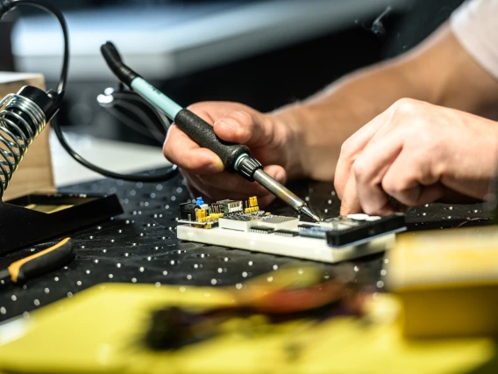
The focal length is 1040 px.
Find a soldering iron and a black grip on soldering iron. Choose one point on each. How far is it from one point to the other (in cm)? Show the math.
Soldering iron: at (202, 133), depth ≈ 71.8 cm
Black grip on soldering iron: at (209, 139), depth ≈ 71.4 cm
Gap in the image plane ≈ 0.7 cm
Depth gap = 71.8 - 71.4 = 0.4 cm
Straight-line distance = √(gap in the image plane² + depth gap²) = √(0.7² + 0.4²) = 0.8 cm
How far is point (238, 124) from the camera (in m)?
0.722
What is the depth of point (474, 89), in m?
0.919
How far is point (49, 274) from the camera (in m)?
0.605
